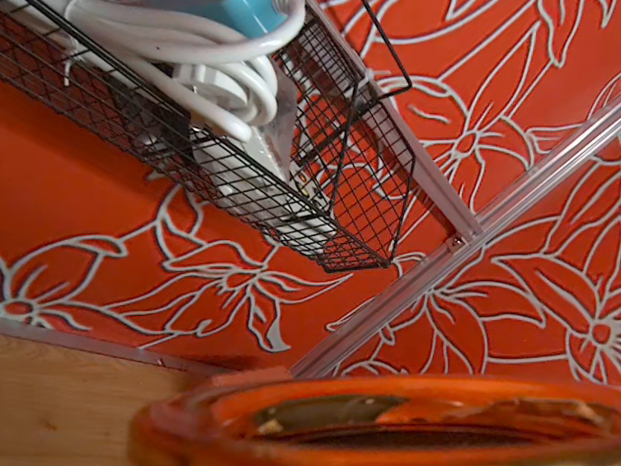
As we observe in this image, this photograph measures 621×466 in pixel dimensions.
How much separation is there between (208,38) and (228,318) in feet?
1.753

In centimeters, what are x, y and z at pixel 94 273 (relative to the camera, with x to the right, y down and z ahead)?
(-21.2, 4.4, 61.6)

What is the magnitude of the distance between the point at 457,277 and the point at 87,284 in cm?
53.0

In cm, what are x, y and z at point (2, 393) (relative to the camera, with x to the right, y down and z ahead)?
(-25.7, 13.3, 52.0)

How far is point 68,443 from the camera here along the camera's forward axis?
532 millimetres

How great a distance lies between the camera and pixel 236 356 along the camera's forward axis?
843 millimetres

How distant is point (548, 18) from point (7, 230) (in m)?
0.581

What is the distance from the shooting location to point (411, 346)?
0.881m

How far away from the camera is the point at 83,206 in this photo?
0.555m

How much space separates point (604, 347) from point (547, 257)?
0.511 feet

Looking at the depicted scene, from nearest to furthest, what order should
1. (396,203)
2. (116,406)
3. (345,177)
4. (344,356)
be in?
1. (116,406)
2. (345,177)
3. (396,203)
4. (344,356)

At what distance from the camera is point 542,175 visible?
0.831 m

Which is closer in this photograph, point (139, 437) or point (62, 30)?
point (139, 437)

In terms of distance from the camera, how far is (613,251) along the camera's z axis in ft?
2.464

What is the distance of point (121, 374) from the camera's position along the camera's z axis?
64.6cm

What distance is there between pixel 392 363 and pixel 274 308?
0.741 ft

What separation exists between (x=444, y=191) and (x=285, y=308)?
0.909 feet

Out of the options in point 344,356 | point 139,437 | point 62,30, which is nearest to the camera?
point 139,437

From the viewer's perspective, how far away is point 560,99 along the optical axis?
0.740m

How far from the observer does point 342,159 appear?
0.618 metres

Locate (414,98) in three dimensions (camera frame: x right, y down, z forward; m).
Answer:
(0.120, -0.136, 0.626)

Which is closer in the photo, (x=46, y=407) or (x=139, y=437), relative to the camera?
(x=139, y=437)

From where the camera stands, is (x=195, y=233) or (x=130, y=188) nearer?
(x=130, y=188)
